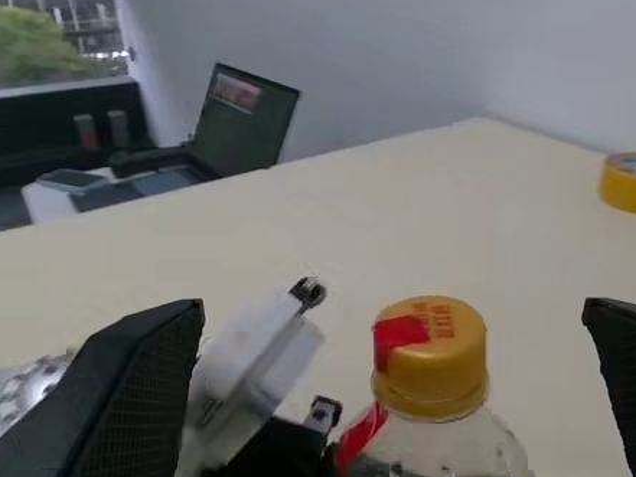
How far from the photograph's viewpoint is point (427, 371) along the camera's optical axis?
134 mm

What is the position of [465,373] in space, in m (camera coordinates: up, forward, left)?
(-0.033, 0.137, -0.036)

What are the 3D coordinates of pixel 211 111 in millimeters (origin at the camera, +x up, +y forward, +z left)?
(212, 974, 178)

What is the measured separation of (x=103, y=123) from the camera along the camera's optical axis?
161.6 centimetres

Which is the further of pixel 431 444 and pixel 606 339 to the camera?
pixel 431 444

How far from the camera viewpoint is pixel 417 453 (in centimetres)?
14.7

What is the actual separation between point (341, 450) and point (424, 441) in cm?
3.2

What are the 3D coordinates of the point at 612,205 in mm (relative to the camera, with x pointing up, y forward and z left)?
(34, 579, -304)

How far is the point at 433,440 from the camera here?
145 mm

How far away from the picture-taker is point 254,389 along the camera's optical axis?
0.167m

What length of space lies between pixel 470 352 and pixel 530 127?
72.8cm

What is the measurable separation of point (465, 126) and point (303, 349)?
2.305ft

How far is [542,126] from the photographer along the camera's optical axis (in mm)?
775

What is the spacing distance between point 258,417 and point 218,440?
0.015 metres

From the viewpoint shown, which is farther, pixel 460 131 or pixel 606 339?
pixel 460 131

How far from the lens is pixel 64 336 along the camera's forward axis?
419mm

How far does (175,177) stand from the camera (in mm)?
980

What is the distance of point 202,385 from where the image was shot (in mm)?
166

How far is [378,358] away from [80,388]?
8.9cm

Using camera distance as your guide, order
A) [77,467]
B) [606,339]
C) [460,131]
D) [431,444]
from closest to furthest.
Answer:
[77,467]
[606,339]
[431,444]
[460,131]

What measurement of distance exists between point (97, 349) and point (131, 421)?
0.036 ft

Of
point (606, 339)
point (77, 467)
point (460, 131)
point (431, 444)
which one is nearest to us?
point (77, 467)
